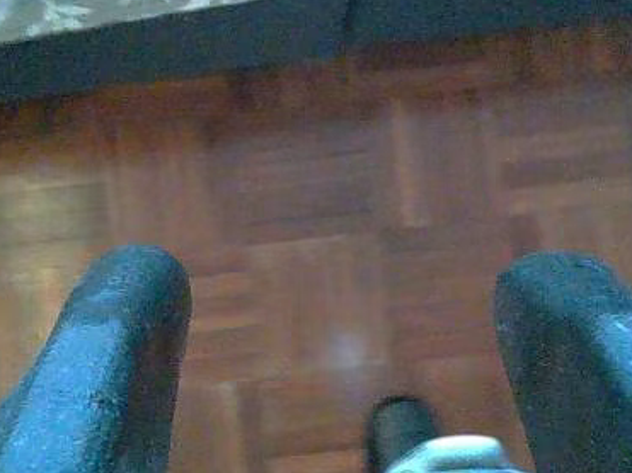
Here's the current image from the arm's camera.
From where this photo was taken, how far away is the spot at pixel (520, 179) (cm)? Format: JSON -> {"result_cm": 68}
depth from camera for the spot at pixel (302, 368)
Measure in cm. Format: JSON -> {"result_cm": 66}
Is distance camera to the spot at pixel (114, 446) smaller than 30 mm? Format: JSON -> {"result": false}
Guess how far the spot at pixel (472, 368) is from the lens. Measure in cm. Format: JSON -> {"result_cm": 67}
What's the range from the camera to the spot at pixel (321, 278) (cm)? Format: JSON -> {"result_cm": 67}
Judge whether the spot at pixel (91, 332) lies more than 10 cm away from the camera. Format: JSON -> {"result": false}
